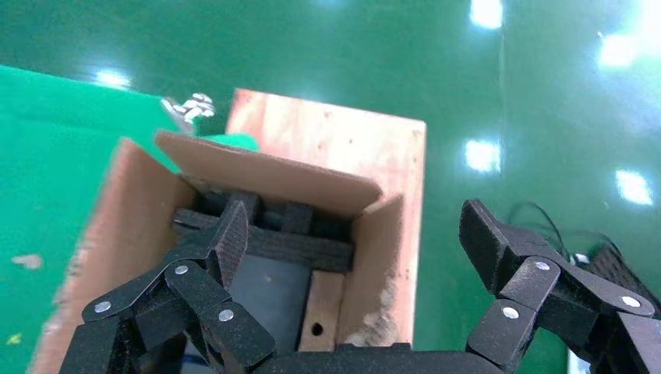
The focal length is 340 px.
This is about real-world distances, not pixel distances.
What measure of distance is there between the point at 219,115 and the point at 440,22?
16.57 inches

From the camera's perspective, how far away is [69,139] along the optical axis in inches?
19.61

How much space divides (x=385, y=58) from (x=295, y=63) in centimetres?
15.5

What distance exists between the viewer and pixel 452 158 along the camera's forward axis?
57.0 centimetres

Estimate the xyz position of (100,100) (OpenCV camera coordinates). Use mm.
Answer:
(-353, -138, 512)

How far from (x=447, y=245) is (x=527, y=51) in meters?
0.39

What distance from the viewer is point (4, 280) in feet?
1.51

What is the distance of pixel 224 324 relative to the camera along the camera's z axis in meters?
0.08

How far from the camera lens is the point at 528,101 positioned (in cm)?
60.5

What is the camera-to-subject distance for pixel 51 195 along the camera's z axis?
19.04 inches

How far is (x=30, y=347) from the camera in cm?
45.1

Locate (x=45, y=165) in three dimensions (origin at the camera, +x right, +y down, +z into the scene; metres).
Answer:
(-0.417, -0.037, 0.488)

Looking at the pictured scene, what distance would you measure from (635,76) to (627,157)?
0.16 metres

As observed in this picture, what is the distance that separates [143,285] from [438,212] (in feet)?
1.67

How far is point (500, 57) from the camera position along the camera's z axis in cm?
61.2

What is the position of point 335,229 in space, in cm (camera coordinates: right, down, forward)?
(0.4, 6.0, 52.6)

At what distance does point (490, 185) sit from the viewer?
57.1 cm

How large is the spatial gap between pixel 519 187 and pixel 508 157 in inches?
2.17
